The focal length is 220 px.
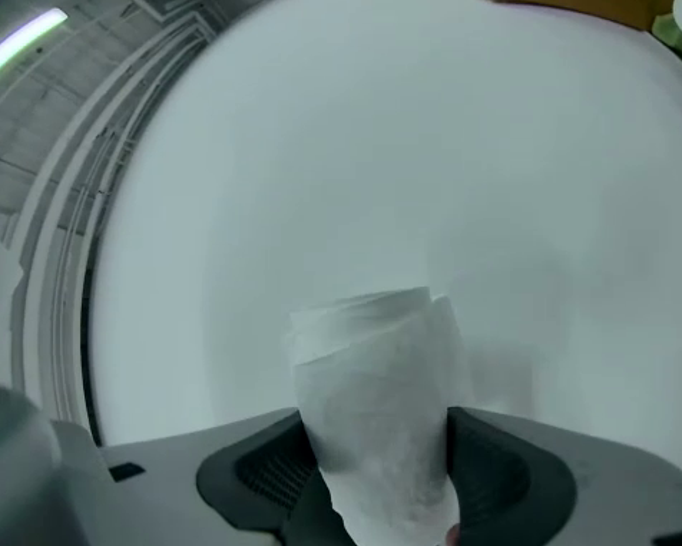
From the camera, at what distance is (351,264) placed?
207mm

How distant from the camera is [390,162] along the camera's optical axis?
0.218 meters

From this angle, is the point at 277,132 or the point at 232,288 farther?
the point at 277,132

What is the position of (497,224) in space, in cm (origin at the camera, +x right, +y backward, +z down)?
(13.6, -16.0, -4.7)

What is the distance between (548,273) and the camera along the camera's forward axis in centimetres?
13.2

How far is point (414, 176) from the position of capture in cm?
20.3

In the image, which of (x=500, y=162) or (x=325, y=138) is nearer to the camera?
(x=500, y=162)

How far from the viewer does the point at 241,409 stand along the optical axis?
224 mm

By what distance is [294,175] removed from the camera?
269mm

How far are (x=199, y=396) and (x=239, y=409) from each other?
89 mm

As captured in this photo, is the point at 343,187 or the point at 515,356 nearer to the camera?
the point at 515,356

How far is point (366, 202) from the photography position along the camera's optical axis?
8.54 inches

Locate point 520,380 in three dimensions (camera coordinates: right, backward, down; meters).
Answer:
(0.141, -0.122, 0.084)

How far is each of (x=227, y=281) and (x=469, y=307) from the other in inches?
11.01

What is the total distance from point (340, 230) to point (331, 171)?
8.0cm

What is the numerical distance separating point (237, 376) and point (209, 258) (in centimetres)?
16.8

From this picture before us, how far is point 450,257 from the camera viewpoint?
17.1 centimetres
